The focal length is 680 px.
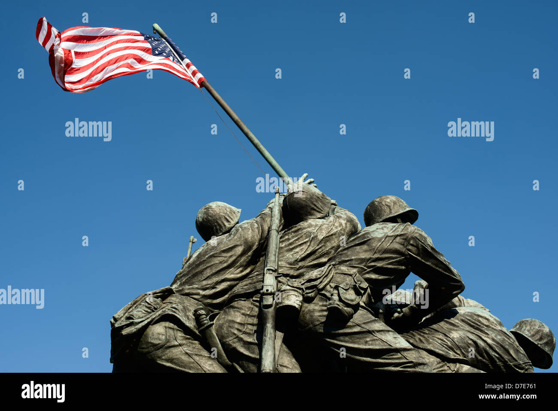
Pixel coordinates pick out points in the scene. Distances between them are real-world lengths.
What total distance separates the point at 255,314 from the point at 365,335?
143 cm

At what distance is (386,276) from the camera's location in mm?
8781

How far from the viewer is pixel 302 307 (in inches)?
329

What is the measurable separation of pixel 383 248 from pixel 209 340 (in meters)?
2.52

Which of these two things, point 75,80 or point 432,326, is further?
point 75,80

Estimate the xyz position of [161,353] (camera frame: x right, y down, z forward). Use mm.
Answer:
(-1438, 1802, 8258)

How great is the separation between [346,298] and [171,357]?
7.36 ft

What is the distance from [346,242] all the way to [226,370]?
2.36 metres

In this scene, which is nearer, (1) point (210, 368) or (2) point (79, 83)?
(1) point (210, 368)

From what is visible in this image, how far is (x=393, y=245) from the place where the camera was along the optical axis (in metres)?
8.77

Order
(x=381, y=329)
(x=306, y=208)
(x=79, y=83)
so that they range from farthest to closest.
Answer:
(x=79, y=83)
(x=306, y=208)
(x=381, y=329)

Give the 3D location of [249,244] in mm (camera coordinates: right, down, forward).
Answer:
(-415, 538, 9414)

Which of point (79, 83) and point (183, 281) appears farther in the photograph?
point (79, 83)

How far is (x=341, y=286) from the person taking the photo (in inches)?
327

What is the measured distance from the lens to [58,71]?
11.4 m

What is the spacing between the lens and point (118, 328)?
841cm

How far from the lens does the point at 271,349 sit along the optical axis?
797 cm

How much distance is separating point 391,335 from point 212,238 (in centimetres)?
297

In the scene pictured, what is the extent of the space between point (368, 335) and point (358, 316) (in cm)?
29

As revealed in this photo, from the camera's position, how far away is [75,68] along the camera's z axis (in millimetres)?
11594

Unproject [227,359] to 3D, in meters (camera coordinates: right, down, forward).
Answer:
(-0.63, 1.91, 8.37)

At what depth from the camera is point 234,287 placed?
9211 millimetres

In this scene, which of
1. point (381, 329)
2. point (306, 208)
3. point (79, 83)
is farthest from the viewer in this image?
point (79, 83)
